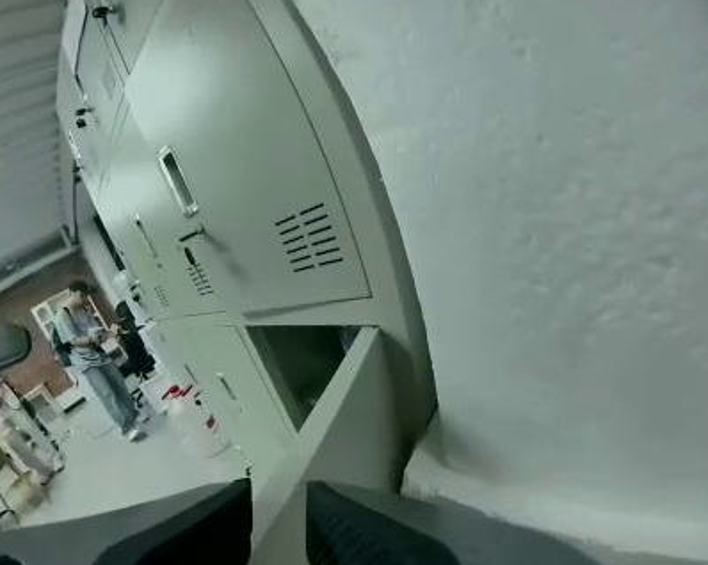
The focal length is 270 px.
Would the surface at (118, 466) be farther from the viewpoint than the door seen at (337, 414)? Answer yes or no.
Yes.
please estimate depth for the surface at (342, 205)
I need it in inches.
I'd say 9.9 in.
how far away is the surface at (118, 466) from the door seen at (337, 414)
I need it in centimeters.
It comes to 274.2 cm.
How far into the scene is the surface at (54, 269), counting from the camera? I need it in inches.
115.8 in or so.
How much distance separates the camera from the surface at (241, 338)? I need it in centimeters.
It's roughly 46.6 cm from the lens.
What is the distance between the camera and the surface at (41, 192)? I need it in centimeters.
Looks like 195.3 cm.
